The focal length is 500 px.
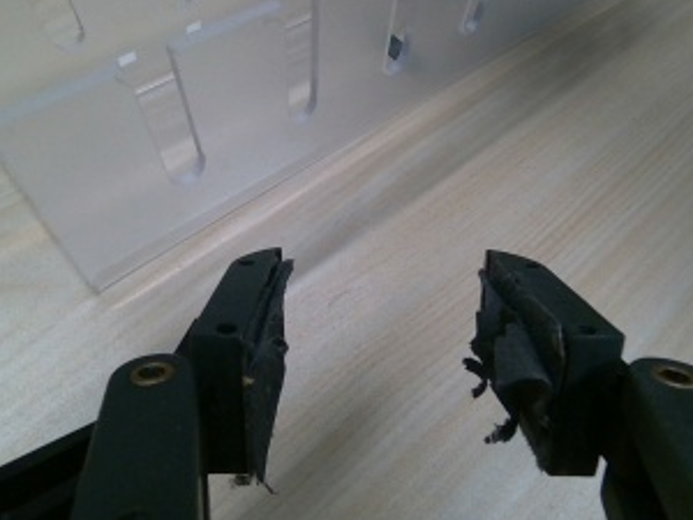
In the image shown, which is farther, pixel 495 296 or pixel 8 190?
pixel 8 190

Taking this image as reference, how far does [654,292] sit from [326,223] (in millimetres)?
115

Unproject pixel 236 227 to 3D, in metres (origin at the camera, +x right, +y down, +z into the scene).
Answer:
(-0.036, -0.010, 0.163)

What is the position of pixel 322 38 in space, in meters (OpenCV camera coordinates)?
(-0.006, -0.057, 0.130)

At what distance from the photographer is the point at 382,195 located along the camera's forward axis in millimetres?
177

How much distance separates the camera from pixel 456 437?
13.8 centimetres

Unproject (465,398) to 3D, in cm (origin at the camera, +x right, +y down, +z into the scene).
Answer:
(3.4, 4.0, 14.4)

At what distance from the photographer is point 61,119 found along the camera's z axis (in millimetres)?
96

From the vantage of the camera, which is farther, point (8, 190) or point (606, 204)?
point (606, 204)

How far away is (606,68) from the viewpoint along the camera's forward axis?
0.231m

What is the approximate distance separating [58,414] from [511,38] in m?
0.215

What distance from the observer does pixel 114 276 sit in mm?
144

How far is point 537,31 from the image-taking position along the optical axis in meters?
0.229

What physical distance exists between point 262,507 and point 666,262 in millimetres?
158

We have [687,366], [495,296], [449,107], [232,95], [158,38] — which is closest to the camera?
[687,366]

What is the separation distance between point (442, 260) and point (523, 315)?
0.267 ft

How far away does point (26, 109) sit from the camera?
91 millimetres

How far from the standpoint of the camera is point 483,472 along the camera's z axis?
0.442ft

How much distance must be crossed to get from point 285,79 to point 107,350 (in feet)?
0.291

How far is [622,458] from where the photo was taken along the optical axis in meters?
0.070

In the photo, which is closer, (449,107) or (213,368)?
(213,368)

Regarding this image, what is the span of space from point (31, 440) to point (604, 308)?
0.172m

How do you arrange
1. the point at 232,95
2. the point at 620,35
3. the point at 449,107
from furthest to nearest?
the point at 620,35 → the point at 449,107 → the point at 232,95
